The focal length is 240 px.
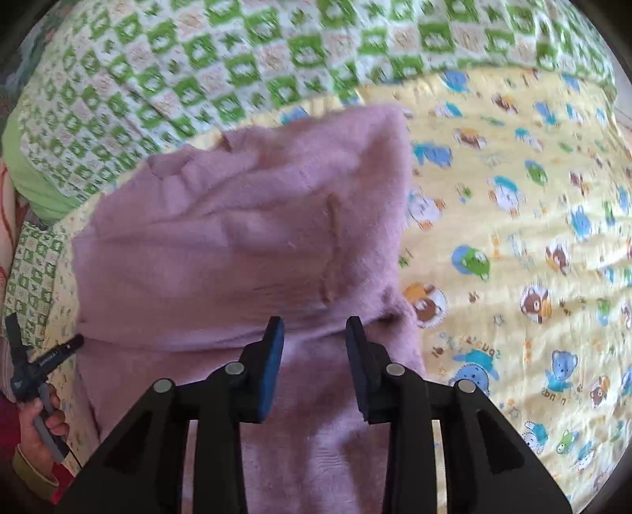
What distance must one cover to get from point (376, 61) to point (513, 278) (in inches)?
10.21

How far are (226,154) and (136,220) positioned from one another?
0.461 ft

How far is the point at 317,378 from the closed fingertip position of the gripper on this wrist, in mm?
42

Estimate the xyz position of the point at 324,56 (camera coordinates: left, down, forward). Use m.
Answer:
(-0.011, -0.220, 0.194)

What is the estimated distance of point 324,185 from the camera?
0.547 ft

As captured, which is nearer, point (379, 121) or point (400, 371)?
point (400, 371)

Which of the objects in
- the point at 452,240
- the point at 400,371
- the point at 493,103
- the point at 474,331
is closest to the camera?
the point at 400,371

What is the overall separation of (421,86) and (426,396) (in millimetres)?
279

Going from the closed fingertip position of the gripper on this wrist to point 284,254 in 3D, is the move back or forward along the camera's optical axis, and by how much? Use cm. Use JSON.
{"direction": "forward", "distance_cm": 3.3}

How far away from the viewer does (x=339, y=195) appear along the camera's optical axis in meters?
0.155

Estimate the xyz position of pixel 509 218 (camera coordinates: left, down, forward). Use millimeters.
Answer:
(-144, -31, 134)

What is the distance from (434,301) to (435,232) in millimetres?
47

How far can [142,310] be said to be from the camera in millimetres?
194

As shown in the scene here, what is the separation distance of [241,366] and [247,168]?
181mm

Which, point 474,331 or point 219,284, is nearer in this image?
point 474,331

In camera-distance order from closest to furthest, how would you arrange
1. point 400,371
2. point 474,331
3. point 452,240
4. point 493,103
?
1. point 400,371
2. point 474,331
3. point 452,240
4. point 493,103

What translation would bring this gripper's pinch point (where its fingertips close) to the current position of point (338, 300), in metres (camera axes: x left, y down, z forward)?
(-0.013, -0.015, 0.002)

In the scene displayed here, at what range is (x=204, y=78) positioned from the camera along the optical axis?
0.213m

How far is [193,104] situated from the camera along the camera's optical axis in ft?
0.805

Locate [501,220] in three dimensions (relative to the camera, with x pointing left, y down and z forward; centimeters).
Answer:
(-13.6, -3.0, 13.7)

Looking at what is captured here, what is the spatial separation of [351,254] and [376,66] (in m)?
0.235

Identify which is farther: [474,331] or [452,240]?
[452,240]

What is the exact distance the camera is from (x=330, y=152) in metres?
0.171

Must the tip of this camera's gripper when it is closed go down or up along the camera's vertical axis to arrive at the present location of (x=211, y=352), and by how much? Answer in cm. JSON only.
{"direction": "down", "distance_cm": 3.3}

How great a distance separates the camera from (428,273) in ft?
0.485

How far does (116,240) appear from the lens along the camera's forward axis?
234mm

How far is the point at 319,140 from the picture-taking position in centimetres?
17.4
